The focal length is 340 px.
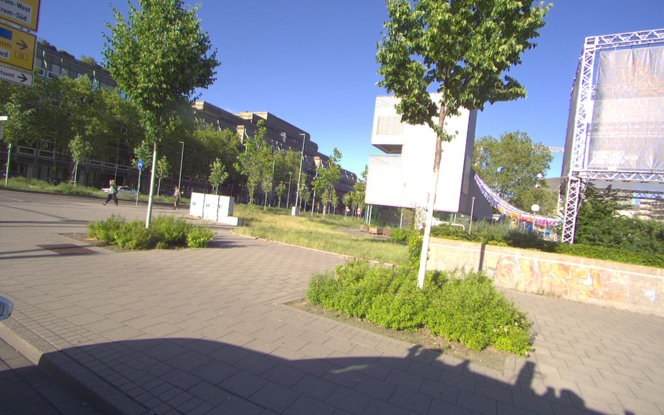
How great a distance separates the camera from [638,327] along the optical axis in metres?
5.79

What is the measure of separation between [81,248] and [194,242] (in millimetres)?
2249

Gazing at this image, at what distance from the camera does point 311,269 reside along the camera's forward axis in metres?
7.49

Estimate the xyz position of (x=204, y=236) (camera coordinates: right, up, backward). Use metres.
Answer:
(-3.26, -0.48, -8.61)

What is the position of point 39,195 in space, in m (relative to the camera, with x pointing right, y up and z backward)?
(-19.94, 1.36, -23.16)

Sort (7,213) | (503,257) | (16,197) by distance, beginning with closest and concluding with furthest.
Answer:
(503,257), (7,213), (16,197)

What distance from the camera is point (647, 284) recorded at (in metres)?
6.80

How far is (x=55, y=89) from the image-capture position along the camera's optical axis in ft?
157

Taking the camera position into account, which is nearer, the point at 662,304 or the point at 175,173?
the point at 662,304

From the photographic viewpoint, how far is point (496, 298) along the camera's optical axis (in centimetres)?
444

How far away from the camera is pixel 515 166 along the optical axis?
6392 centimetres

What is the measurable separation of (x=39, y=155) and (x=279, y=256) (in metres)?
65.0

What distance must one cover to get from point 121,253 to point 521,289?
8848 millimetres

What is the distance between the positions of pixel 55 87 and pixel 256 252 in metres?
55.4

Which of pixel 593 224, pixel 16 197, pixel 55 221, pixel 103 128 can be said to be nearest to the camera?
pixel 55 221

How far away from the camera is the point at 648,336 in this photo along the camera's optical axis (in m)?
5.30

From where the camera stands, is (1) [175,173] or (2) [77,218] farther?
(1) [175,173]

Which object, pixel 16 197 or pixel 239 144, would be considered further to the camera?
pixel 239 144

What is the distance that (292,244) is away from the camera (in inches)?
450

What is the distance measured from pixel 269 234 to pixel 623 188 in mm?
16691

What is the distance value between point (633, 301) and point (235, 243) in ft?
31.4

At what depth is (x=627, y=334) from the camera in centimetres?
527

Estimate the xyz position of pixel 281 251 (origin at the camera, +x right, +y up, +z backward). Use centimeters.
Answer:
(-147, -95, -964)
